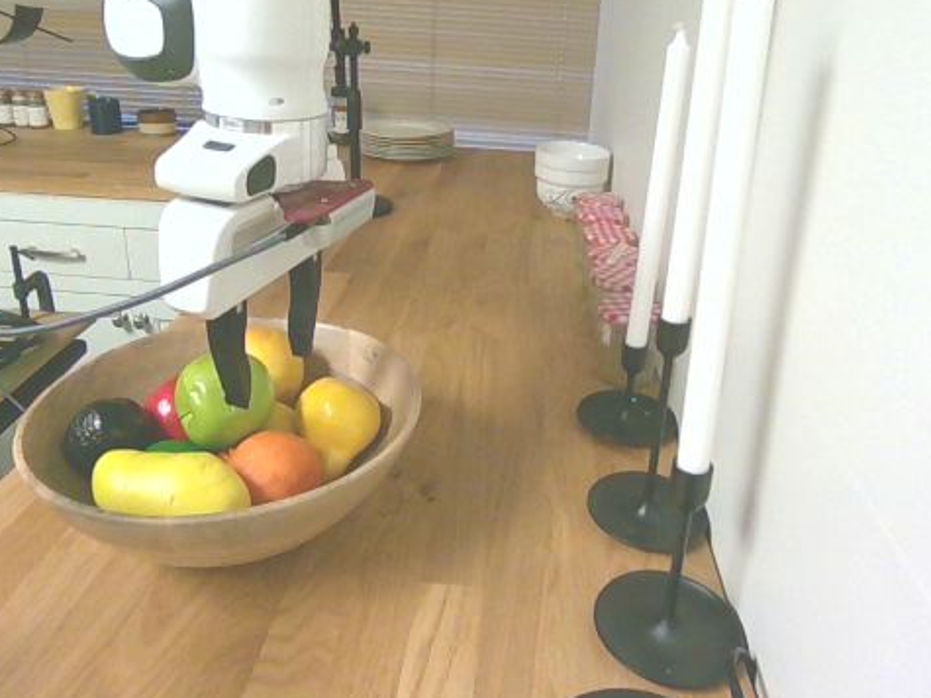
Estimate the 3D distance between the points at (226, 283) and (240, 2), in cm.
18.1
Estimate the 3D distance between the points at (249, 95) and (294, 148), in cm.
4.5
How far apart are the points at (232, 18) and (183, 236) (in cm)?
14.1
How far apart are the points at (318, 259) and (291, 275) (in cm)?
2.6
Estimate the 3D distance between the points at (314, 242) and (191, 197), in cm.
13.5
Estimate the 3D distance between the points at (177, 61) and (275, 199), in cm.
11.1
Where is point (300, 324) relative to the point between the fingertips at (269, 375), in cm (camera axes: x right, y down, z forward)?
2.0, -3.9, 2.5
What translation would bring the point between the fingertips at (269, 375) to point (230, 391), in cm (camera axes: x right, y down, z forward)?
-1.7, 0.3, -4.7
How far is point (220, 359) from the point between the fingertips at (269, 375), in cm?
6.7
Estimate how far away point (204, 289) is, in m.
0.489
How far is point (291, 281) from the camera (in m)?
0.637
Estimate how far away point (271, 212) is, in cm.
55.2
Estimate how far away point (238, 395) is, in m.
0.574
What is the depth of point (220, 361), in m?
0.564
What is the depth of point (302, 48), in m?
0.505
